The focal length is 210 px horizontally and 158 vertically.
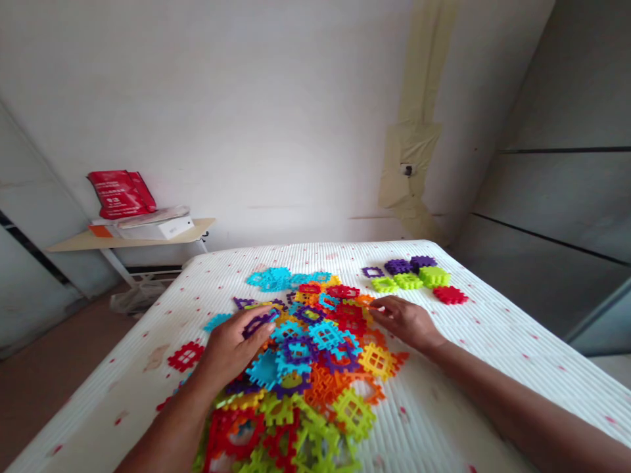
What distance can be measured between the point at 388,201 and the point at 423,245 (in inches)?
27.15

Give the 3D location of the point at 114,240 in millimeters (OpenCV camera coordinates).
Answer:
(-1194, 31, 1173)

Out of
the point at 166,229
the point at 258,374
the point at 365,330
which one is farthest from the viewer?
the point at 166,229

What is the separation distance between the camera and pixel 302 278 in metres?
0.57

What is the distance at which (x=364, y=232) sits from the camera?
1436 mm

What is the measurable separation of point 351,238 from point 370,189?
445mm

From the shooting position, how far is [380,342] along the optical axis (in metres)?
0.38

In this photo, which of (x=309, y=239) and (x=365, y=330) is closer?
(x=365, y=330)

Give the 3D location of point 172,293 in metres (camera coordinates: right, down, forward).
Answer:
(-0.380, 0.202, 0.535)

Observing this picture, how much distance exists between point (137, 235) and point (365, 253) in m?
1.21

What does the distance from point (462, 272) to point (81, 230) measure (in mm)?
2143

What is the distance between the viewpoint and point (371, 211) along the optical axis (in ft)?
4.47

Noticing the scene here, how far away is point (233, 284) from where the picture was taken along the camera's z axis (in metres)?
0.56

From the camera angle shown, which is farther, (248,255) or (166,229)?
(166,229)

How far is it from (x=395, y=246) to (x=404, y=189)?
744 millimetres

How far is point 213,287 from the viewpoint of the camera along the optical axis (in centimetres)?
54.9

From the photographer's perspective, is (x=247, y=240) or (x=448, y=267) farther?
(x=247, y=240)

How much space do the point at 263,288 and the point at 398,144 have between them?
117.4 cm

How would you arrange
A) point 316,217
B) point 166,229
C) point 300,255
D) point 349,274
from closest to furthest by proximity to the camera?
point 349,274, point 300,255, point 166,229, point 316,217

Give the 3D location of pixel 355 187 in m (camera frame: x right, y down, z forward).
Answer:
(0.246, -0.398, 1.277)

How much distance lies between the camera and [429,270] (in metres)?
0.52

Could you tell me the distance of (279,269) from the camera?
23.42 inches

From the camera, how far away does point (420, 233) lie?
1.41m
